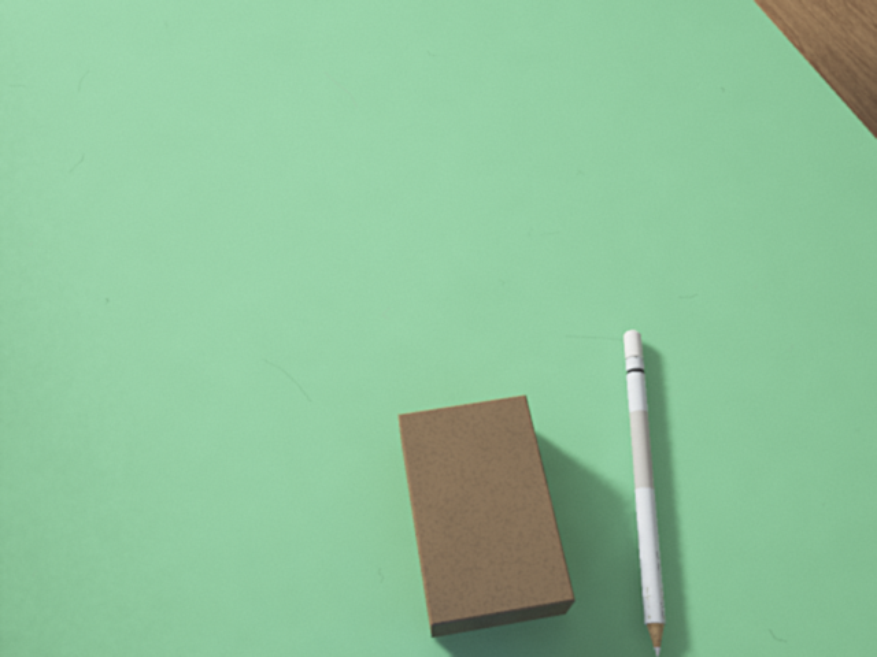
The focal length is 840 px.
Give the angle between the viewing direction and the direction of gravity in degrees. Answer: 29°.
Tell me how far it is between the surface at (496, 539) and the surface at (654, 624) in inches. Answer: 2.9 inches.
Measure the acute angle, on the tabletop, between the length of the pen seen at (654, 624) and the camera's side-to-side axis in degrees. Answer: 88°.
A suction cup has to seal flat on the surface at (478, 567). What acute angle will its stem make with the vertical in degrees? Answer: 0°.
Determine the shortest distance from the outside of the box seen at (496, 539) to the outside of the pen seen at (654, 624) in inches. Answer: 1.2 inches.
